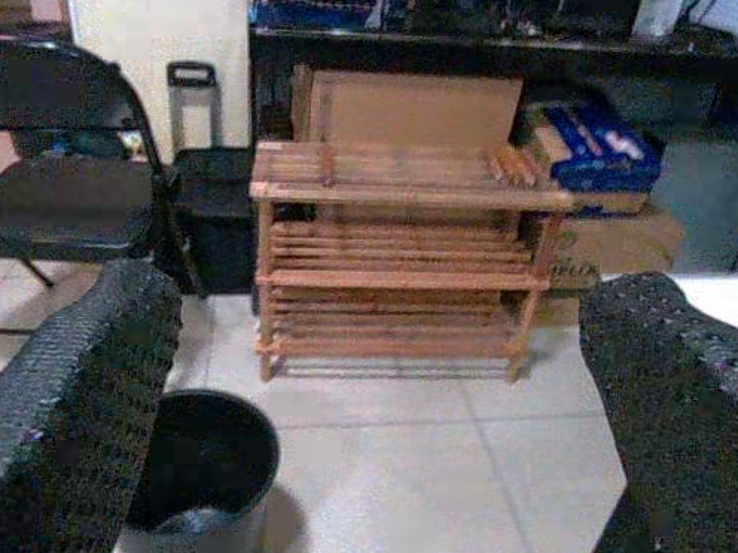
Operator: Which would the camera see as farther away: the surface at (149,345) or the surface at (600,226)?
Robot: the surface at (600,226)
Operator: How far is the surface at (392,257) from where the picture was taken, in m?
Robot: 1.23 meters
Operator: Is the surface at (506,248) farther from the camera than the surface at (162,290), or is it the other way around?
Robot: the surface at (506,248)
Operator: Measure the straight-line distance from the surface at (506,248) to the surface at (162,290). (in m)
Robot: 1.28 meters
